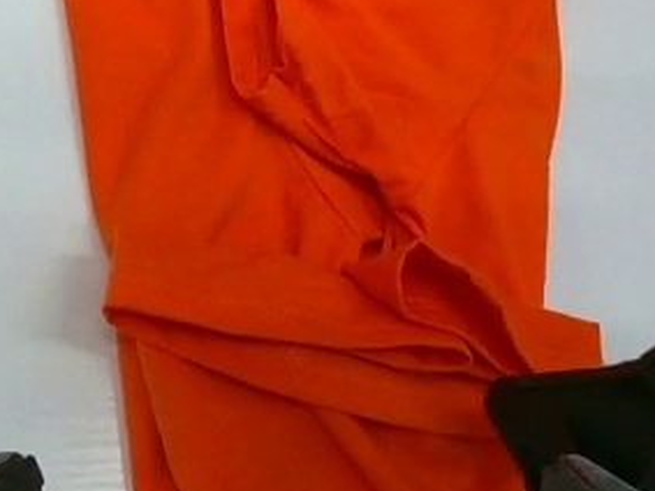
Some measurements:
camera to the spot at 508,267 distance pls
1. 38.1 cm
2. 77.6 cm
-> 1
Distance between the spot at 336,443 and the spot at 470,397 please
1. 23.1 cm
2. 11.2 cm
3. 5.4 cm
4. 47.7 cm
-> 3
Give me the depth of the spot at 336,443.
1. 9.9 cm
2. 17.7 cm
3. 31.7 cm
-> 3
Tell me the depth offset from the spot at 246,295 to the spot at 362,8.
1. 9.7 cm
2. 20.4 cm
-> 1
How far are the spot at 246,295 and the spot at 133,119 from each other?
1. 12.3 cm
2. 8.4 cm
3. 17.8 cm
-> 2
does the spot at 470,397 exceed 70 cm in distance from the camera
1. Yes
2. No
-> 2
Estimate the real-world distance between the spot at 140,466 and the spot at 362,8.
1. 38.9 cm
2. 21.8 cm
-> 2
